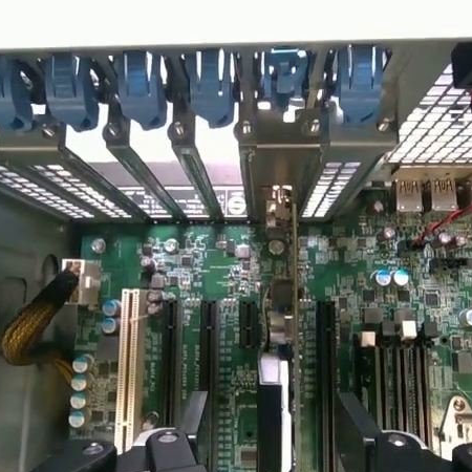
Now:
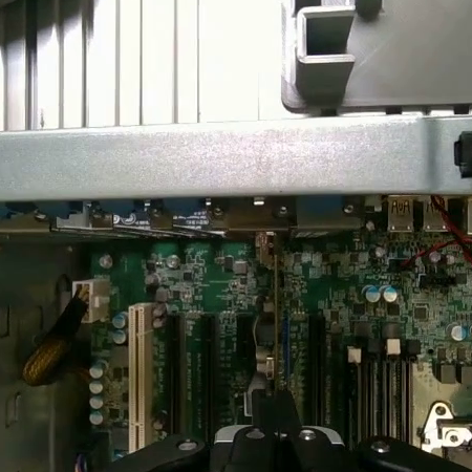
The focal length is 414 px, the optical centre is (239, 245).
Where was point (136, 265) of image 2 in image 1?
[131, 250]
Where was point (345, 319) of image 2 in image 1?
[354, 306]
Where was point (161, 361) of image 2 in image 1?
[153, 354]
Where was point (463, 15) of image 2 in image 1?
hidden
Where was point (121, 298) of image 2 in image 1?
[112, 285]
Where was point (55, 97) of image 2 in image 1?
hidden
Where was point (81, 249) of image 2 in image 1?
[72, 230]
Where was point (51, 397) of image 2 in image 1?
[28, 388]
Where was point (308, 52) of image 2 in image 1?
hidden
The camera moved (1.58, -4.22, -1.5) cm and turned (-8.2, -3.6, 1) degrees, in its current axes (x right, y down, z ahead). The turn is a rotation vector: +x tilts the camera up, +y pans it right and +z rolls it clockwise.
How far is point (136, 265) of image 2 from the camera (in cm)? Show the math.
Same point in image 1: (131, 250)
Lens distortion: small
Corrected for the turn = (131, 250) rotated by (8.2, 3.6, -1) degrees = (157, 192)
Disparity in y = 192 - 265 = -73 px
Pixels from centre = 192 - 245 = -53 px
Depth = (focal length × move down - pixels from centre × move ahead) / disparity = (414 × (-4.22) - (-53) × (-1.5)) / (-73) = (-1747.08 - 79.5) / (-73) = -1826.58 / (-73) = 25.0 cm
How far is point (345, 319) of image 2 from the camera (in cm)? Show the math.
Same point in image 1: (354, 306)
Lens distortion: small
Corrected for the turn = (354, 306) rotated by (8.2, 3.6, -1) degrees = (382, 245)
Disparity in y = 245 - 319 = -74 px
Pixels from centre = 245 - 245 = 0 px
Depth = (focal length × move down - pixels from centre × move ahead) / disparity = (414 × (-4.22) - 0 × (-1.5)) / (-74) = (-1747.08 - 0) / (-74) = -1747.08 / (-74) = 23.6 cm
